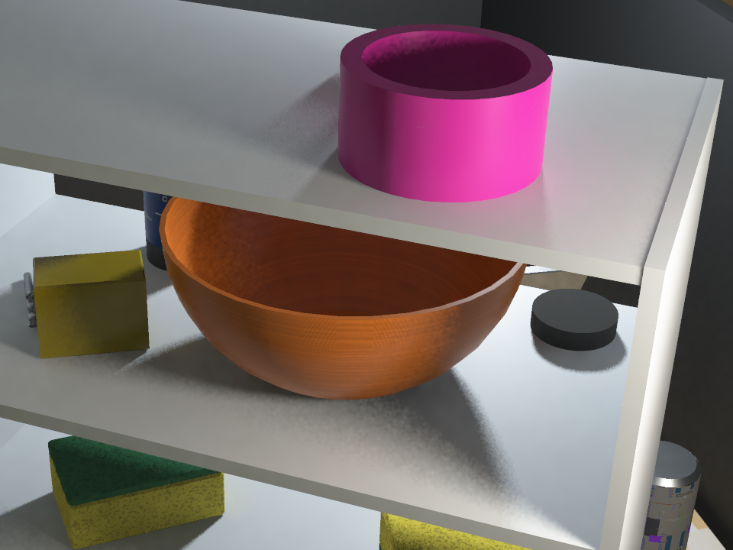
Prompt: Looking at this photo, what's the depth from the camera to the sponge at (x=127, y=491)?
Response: 32.0 inches

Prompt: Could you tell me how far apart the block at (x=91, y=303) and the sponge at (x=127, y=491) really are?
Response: 5.8 inches

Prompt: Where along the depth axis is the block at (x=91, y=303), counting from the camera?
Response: 28.5 inches

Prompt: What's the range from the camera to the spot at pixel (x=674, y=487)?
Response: 37.1 inches

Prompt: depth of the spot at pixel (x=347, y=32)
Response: 30.4 inches

